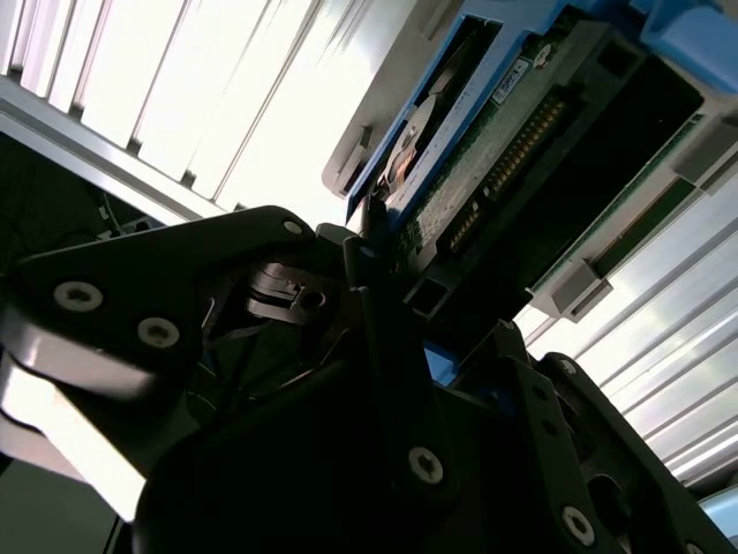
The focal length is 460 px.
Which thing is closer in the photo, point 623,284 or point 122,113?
point 122,113

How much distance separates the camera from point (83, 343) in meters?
0.063

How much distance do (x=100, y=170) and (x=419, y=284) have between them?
282 millimetres

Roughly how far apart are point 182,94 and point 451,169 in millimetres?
222

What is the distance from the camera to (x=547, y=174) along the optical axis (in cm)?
10.9

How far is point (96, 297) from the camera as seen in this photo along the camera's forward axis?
0.229 feet

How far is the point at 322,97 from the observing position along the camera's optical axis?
11.04 inches

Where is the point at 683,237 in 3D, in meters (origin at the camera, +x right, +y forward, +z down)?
(0.217, 0.311, -0.026)

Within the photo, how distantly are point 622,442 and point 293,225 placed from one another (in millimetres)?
94

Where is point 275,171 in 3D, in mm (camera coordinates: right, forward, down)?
(-62, 306, -69)

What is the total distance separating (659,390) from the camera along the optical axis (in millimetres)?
380

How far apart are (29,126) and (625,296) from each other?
433 mm

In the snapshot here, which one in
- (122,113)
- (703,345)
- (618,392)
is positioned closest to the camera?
(122,113)

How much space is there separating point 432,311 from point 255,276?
0.164 ft

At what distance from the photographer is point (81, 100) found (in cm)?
29.1

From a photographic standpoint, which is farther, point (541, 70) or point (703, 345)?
point (703, 345)

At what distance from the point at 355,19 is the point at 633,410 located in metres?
0.380

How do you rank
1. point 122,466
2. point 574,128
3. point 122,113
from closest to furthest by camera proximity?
point 122,466 → point 574,128 → point 122,113

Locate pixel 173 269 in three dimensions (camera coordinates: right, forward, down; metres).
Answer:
(-0.035, 0.082, -0.001)

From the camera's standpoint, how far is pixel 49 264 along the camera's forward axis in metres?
0.071

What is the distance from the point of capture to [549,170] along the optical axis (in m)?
0.109

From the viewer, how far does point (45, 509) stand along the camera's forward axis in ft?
4.954

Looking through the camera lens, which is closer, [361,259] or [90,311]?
[90,311]
